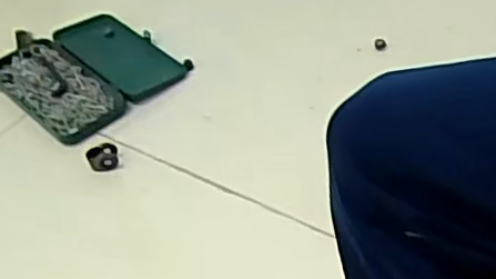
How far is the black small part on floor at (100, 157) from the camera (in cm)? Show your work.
Endpoints: (85, 157), (118, 157)
Actual size ≈ 4.9 cm
Size in pixels = 118 − 85 = 33 px
Focal length ≈ 720 px
Depth = focal length × actual size / size in pixels = 720 × 4.9 / 33 = 106.9 cm
